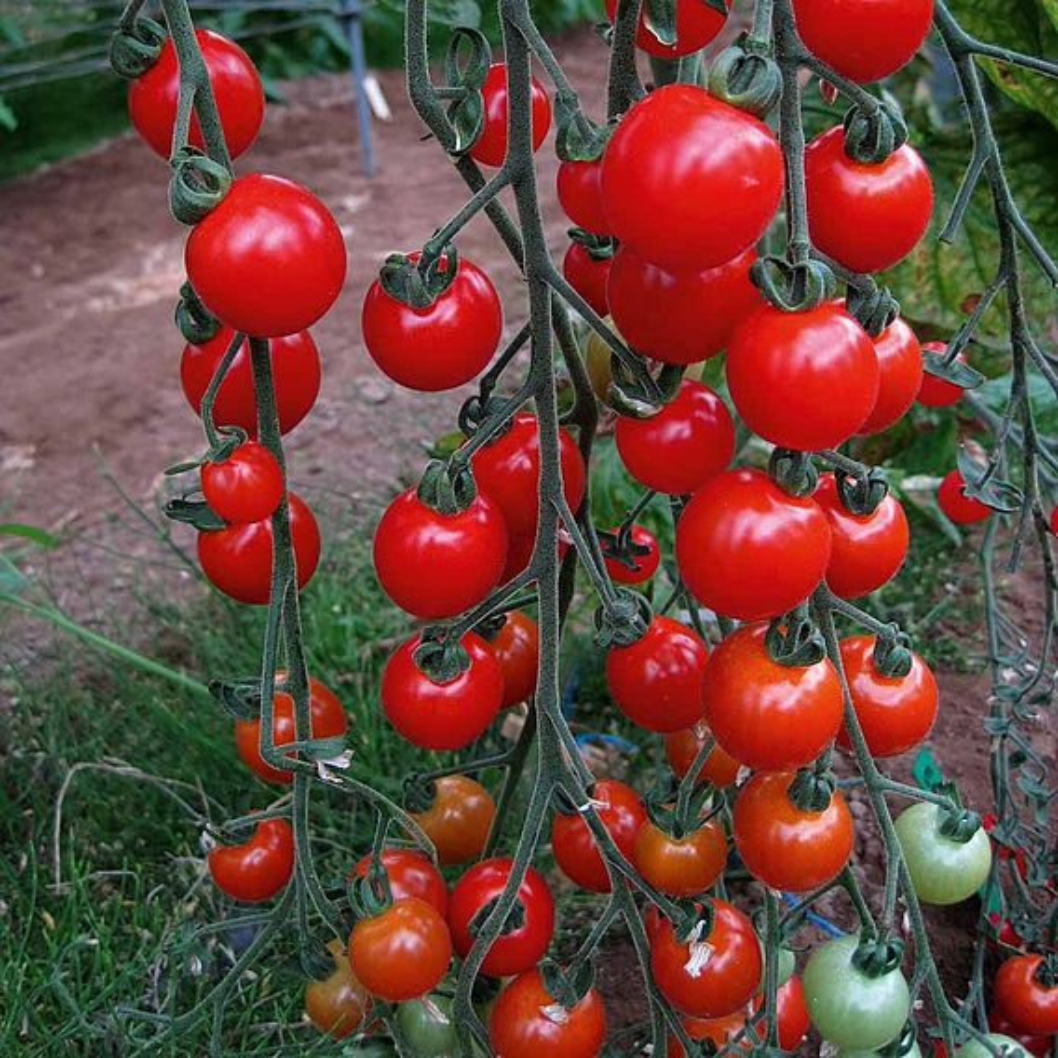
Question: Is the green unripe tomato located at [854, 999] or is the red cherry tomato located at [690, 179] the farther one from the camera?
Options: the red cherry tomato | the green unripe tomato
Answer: the green unripe tomato

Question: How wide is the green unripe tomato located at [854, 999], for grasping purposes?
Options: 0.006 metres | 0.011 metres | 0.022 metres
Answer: 0.022 metres

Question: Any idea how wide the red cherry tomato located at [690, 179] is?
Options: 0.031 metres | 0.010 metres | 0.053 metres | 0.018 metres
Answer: 0.031 metres

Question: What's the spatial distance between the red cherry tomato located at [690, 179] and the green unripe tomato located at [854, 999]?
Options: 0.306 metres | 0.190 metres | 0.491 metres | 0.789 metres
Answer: 0.190 metres

